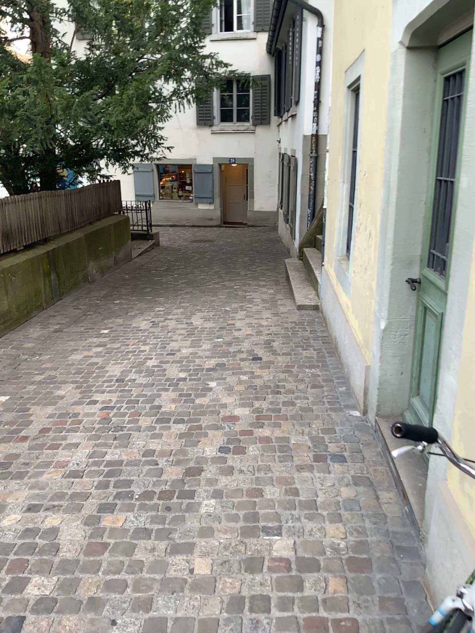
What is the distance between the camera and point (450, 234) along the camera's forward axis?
2289 mm

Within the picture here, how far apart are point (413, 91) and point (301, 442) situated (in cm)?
197

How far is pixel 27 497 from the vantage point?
2.66m

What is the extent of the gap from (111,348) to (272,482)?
2.72 metres

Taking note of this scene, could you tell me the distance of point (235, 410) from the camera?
3.55 meters

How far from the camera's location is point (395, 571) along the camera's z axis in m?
2.04

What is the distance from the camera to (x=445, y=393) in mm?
1991

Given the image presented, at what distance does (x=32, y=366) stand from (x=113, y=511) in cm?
251

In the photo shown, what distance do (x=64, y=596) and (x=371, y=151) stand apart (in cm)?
284

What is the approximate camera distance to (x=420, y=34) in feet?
7.89

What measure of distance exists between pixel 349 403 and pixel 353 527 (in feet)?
4.30

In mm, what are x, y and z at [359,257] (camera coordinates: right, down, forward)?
(836, -359, 3594)

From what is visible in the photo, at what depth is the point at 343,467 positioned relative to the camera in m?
2.79

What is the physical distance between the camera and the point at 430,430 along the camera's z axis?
110 centimetres

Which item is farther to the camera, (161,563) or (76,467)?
(76,467)

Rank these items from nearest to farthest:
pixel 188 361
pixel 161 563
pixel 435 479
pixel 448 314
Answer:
1. pixel 435 479
2. pixel 448 314
3. pixel 161 563
4. pixel 188 361

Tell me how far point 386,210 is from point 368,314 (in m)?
0.77

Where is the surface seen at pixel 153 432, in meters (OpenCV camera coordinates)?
(-0.52, 0.77, 3.29)

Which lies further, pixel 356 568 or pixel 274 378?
pixel 274 378

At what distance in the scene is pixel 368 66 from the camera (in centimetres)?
315

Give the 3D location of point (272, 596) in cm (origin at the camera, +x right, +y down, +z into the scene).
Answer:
(13, 107, 195)

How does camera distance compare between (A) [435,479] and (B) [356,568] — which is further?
(B) [356,568]

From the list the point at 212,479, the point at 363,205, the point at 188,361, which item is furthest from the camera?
the point at 188,361
